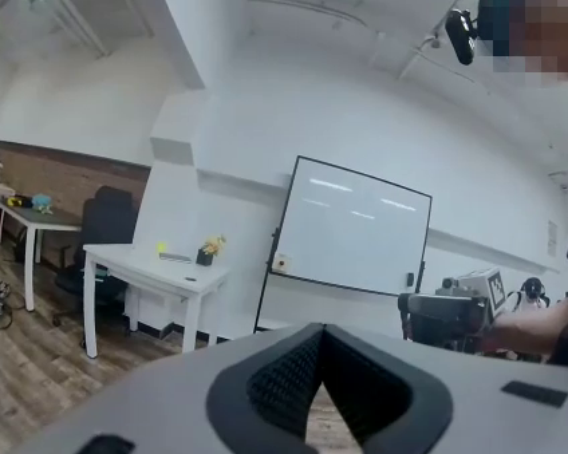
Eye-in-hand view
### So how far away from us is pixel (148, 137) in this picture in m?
1.63 m

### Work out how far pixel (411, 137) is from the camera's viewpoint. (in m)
1.60 m

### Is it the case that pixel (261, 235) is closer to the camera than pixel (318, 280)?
no

